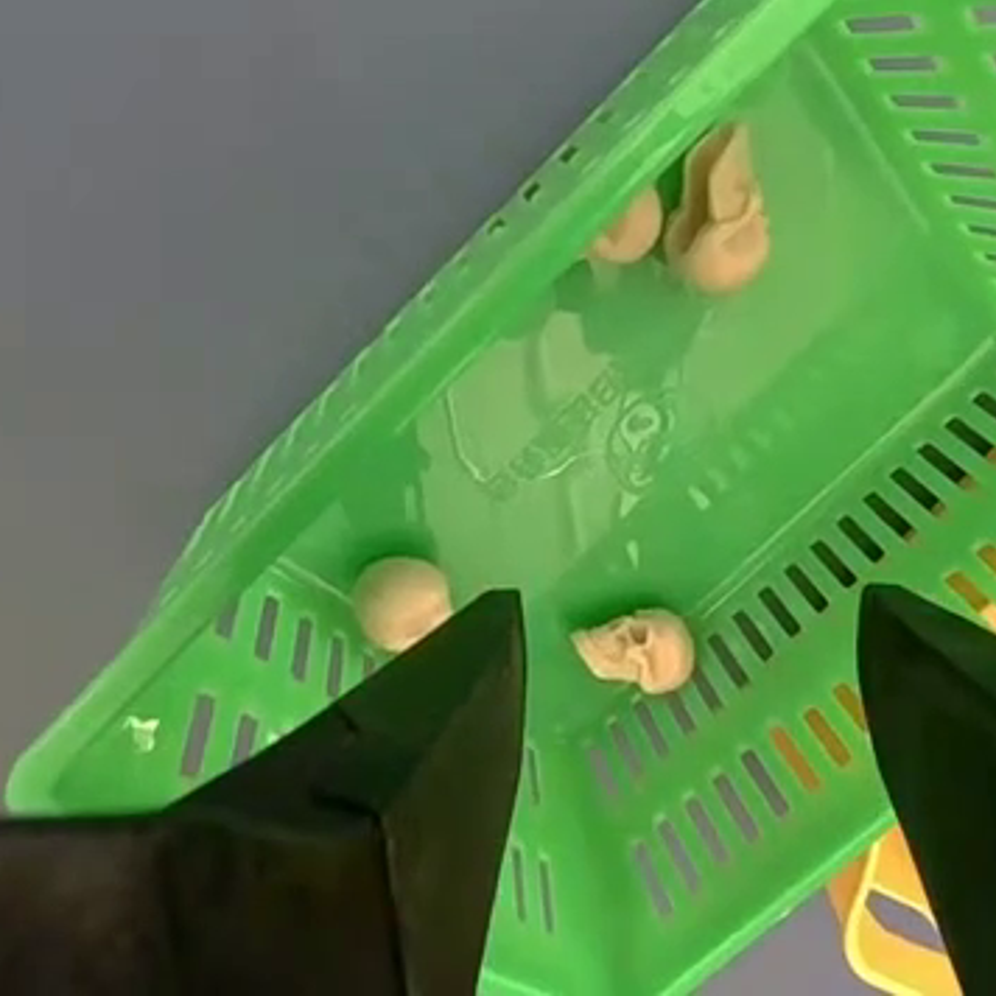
Operator: Does the extended centerline of the gripper come within 0.6 inches of the cream skull at pixel 636,650? Write 1 for yes and 0 for no.
Robot: 0
Operator: Along the line the hand is pointing, how far ahead of the fingertips does the green basket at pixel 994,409 lie, in inches?
Robot: roughly 2.8 inches
Operator: What planar move lines the claw up with the green basket, no forward motion, in inches?
Robot: right 2.5 inches and up 0.4 inches
Operator: Distance from the jaw tips to the cream skull at pixel 636,650 along the approach axis, in inches?
Robot: roughly 2.1 inches
